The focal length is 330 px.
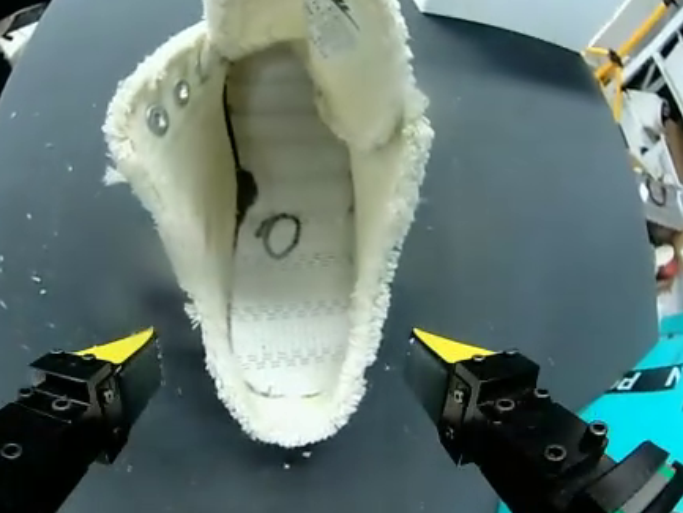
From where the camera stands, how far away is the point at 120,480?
13.0cm

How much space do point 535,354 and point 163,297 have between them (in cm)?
24.2

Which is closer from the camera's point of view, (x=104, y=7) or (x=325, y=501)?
(x=325, y=501)

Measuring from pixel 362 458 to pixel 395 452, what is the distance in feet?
0.065

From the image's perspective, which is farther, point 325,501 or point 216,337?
point 325,501

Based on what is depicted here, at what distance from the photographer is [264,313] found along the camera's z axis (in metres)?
0.159

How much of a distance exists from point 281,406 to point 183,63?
0.486 ft

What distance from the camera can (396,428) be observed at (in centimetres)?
17.3

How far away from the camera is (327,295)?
16.7 centimetres

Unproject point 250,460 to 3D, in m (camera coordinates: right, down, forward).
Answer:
(-0.044, 0.112, 0.152)

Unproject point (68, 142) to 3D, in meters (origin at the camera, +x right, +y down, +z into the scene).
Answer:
(-0.180, -0.073, 0.158)

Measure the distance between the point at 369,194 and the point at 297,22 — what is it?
76 mm

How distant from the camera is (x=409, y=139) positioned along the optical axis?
93 millimetres

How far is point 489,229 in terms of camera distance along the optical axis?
0.212m

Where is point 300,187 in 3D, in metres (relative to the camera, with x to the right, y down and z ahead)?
(-0.022, -0.037, 0.176)

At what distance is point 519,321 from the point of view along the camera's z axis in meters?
0.204

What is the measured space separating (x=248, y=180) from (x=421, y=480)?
0.208 m

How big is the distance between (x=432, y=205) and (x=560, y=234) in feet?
0.411

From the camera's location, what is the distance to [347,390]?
0.127 m

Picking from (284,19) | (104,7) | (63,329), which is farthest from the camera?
(104,7)

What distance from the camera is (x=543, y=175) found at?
0.237 m

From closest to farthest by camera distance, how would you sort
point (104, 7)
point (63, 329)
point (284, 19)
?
point (284, 19) < point (63, 329) < point (104, 7)
